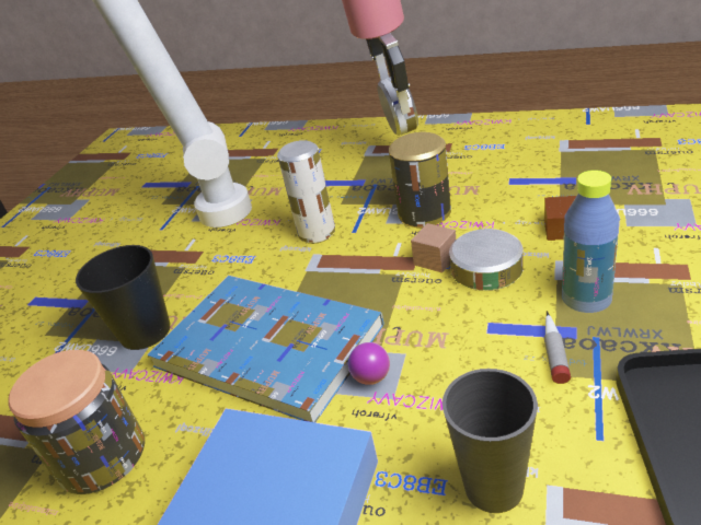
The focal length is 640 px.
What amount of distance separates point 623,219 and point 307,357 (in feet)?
1.45

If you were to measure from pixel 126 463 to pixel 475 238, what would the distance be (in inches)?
17.85

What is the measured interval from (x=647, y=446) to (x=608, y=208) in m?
0.23

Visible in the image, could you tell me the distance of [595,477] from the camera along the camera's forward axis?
536 millimetres

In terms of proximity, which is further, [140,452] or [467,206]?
[467,206]

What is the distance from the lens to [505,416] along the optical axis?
1.721 ft

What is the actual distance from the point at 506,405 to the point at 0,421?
54.8 centimetres

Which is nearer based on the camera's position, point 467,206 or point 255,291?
point 255,291

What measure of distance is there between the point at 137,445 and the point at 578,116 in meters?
0.83

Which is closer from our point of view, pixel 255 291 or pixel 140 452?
pixel 140 452

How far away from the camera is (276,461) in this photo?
54.9 centimetres

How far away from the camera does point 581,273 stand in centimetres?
66.4

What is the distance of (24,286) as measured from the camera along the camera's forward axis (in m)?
0.92

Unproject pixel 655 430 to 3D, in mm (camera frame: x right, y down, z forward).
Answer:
(265, 146, 559)

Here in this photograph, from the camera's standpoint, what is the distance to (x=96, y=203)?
109.2 centimetres

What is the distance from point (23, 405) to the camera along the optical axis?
21.91 inches

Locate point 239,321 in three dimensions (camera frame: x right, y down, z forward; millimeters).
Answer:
(-129, 68, 746)

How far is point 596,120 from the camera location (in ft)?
3.39

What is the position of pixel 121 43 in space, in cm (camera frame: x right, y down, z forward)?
(-28.8, -27.6, 80.8)

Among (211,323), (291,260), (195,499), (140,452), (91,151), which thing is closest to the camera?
(195,499)

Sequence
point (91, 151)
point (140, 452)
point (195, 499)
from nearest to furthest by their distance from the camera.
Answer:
point (195, 499), point (140, 452), point (91, 151)

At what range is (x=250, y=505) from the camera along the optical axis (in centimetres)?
51.8

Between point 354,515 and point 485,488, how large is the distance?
111 mm
